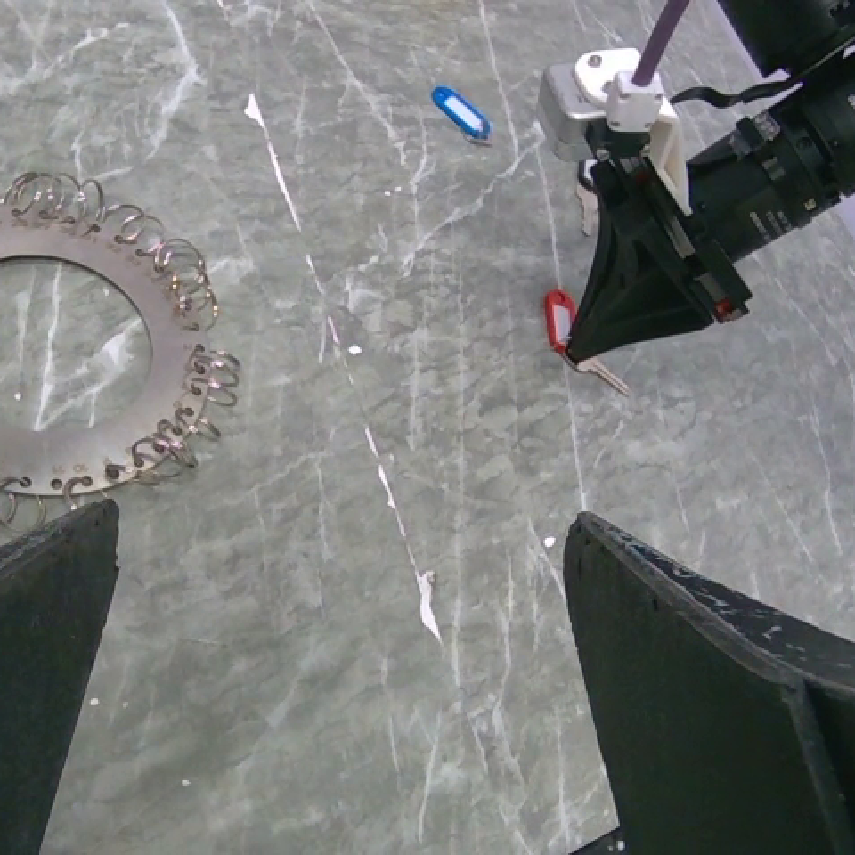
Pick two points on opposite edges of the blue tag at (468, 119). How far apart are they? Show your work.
Real span ≈ 5.2 cm
Edges: (436, 87), (489, 140)
Span in the image = √((489 − 436)² + (140 − 87)²) = 75 px
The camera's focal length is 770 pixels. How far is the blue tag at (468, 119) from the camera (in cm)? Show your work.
Distance = focal length × real span ÷ span in the image = 770 × 5.2 ÷ 75 = 53.4 cm
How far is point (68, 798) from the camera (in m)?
0.26
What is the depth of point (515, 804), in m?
0.33
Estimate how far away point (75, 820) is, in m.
0.26
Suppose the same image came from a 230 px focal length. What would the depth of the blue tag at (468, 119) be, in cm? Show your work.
Distance = focal length × real span ÷ span in the image = 230 × 5.2 ÷ 75 = 15.9 cm
